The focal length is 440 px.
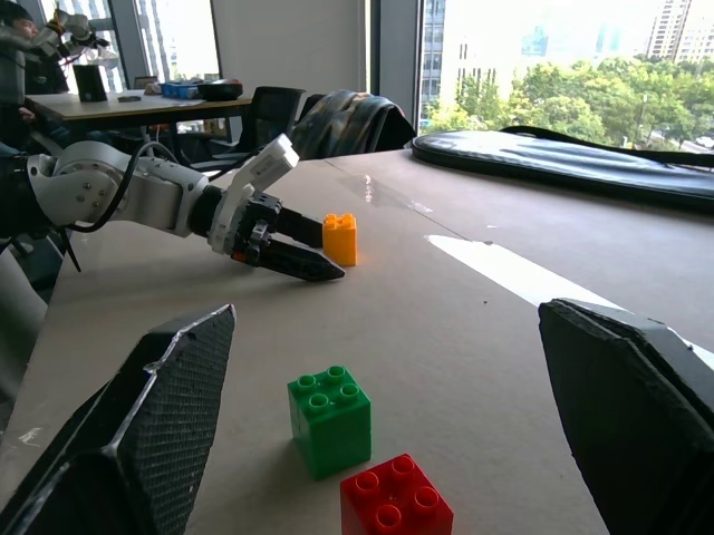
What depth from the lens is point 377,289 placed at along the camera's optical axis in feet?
1.21

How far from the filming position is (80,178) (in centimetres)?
34.3

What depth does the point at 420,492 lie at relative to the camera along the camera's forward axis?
0.16 meters

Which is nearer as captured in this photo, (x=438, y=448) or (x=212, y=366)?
(x=212, y=366)

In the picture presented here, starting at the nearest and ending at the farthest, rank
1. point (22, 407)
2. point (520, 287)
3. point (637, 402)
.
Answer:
point (637, 402) < point (22, 407) < point (520, 287)

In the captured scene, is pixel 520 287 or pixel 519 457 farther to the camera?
pixel 520 287

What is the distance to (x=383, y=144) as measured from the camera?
3.578 ft

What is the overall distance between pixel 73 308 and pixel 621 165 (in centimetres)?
72.7

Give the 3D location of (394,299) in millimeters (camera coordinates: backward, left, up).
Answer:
(-354, -36, -26)

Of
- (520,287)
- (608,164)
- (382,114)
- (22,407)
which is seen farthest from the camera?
(382,114)

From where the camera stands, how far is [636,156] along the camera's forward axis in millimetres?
729

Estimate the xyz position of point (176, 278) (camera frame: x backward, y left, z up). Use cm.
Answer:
(-39.0, 15.2, -1.0)

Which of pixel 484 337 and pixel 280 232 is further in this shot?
pixel 280 232

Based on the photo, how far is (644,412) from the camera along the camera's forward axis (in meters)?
0.07

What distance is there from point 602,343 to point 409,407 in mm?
185

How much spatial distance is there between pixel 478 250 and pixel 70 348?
35.3cm

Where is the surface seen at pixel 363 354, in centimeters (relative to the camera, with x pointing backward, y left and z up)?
(-29.0, -0.9, -5.8)

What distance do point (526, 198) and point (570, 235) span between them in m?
0.13

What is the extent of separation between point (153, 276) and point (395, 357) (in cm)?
23.4

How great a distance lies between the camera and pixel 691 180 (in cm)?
56.4

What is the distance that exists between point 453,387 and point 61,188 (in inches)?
12.90

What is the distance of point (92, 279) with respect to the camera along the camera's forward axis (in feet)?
1.27

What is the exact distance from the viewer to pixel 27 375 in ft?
0.93
